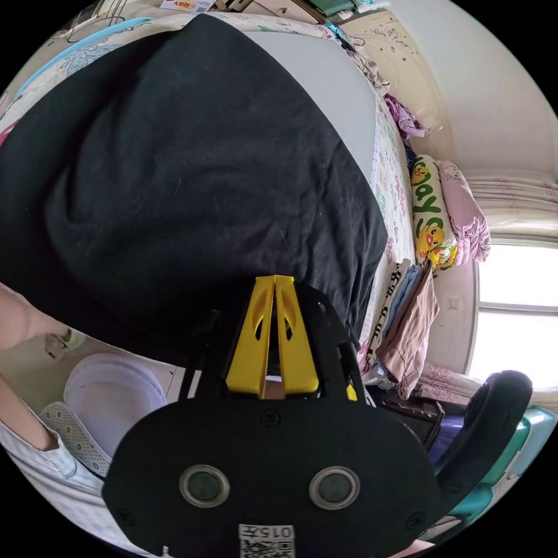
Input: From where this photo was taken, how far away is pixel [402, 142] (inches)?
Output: 45.2 in
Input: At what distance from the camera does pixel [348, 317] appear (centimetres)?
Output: 33.2 cm
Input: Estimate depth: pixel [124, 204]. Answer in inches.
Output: 3.6 in
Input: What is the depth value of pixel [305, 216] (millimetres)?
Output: 223 mm
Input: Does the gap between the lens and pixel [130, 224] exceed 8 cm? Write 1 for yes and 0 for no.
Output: 1
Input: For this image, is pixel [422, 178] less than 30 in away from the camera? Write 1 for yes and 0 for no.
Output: 0
